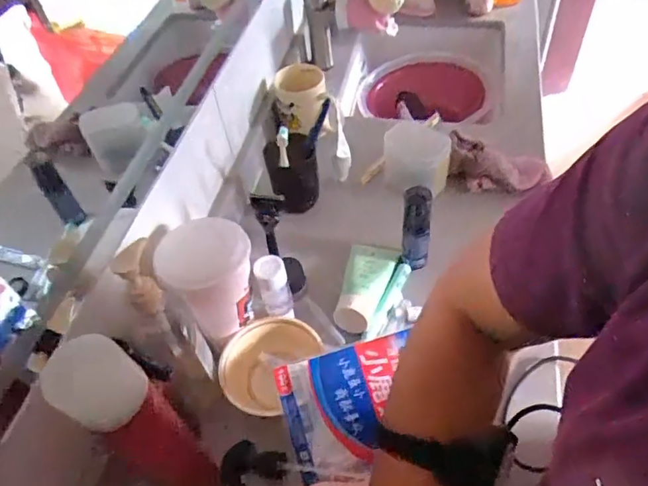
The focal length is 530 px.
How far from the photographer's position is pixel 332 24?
3.305ft

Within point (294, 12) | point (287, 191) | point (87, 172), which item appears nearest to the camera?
point (287, 191)

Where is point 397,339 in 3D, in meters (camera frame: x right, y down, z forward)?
(0.077, 0.102, 0.560)

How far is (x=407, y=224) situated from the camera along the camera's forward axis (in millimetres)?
653

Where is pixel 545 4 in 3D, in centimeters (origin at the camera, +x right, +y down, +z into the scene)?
(50.3, -54.1, 120.2)

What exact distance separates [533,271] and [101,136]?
69.3 centimetres

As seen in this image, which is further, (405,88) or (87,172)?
(405,88)

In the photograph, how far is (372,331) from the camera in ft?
2.053

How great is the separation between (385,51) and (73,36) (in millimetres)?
1533

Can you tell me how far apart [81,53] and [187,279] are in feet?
6.420

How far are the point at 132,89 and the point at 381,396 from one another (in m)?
1.011

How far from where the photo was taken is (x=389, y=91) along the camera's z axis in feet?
3.644

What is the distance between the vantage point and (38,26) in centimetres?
206.1

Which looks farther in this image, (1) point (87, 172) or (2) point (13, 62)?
(2) point (13, 62)

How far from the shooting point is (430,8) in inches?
43.86

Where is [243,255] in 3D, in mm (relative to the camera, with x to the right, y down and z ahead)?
(-81, 12, 534)

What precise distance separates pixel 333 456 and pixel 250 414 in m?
0.093

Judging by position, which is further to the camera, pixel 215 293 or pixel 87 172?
pixel 87 172

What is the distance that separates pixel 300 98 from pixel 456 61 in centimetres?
47.7

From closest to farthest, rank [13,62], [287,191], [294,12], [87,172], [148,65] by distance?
[287,191] < [87,172] < [294,12] < [148,65] < [13,62]

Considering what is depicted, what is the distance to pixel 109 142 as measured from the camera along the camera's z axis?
81.1 cm

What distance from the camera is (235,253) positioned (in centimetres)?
52.3

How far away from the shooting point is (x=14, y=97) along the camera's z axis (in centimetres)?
210.3
